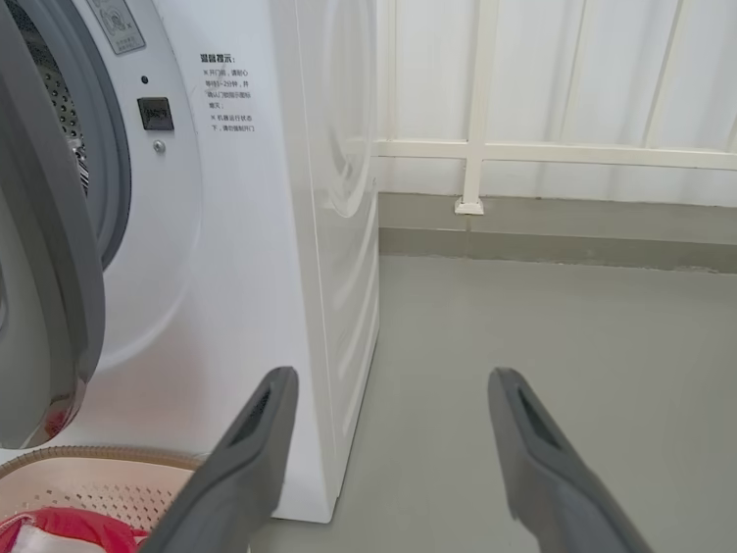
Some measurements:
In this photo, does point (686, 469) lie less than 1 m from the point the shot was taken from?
Yes
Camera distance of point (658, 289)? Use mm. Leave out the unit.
996
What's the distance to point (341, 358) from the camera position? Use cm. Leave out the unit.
53.8
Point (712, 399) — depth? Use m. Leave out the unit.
0.707
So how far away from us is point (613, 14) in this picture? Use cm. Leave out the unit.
103.2
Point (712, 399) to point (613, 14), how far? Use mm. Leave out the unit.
816
